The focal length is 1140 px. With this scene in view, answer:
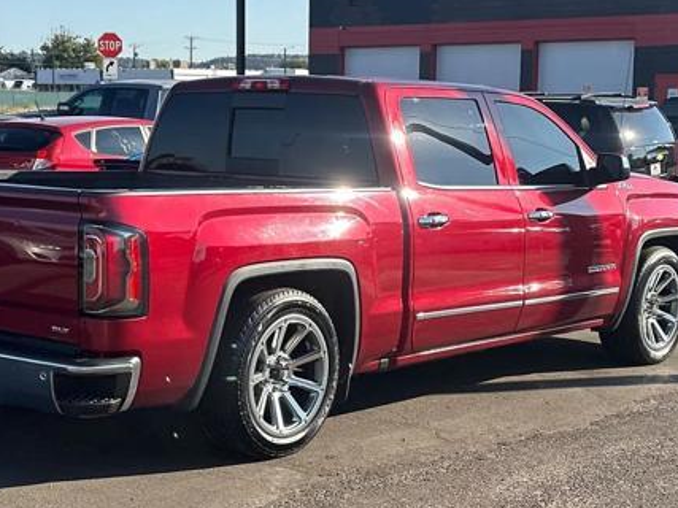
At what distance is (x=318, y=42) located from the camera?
42953 millimetres

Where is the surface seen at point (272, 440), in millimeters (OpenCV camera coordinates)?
(-317, 887, 5389)

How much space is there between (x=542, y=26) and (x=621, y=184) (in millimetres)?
31288

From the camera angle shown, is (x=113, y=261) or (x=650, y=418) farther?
(x=650, y=418)

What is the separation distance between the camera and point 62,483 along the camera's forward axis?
5.16 metres

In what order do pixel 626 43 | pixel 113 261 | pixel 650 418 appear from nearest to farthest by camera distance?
pixel 113 261, pixel 650 418, pixel 626 43

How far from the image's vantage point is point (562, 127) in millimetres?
7229

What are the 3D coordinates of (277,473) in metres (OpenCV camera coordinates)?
(-0.29, 1.03, 5.33)

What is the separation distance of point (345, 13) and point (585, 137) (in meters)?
29.0

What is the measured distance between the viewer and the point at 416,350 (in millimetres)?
6120

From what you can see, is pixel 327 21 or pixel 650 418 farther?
pixel 327 21

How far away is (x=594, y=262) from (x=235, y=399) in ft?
9.63

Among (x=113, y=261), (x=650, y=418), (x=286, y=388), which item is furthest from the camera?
(x=650, y=418)

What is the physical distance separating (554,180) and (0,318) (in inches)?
140

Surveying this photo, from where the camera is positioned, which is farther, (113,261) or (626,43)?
(626,43)

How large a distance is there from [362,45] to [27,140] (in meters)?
30.8

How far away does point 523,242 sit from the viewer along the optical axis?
657 centimetres

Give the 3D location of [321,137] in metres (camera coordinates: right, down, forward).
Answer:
(-0.10, -0.64, 6.19)

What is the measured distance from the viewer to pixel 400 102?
241 inches

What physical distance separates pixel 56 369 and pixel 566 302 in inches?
137

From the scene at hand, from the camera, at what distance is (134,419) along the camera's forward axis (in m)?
6.16

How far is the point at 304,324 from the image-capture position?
5.46 m

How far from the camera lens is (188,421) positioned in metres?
5.98
